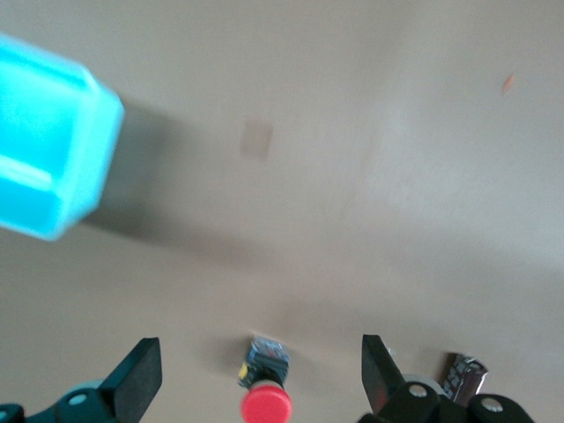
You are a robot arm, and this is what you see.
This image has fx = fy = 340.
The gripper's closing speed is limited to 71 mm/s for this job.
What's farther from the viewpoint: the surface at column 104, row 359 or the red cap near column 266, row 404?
the surface at column 104, row 359
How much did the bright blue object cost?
The photo can't show what it cost.
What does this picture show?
It shows a pale surface seen from a gripper's camera, with a bright blue object at the left, a small item with a red round top at the bottom, and black gripper fingers at the lower edge.
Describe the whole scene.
A plain greyish-beige surface fills most of the view, with a bright blue, blocky object casting a shadow at the upper left. Two black gripper fingers reach in from the bottom edge, and between them is a small dark-labelled item with a round red end. Another small dark item with pale markings lies behind the right finger.
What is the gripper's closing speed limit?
71 mm/s
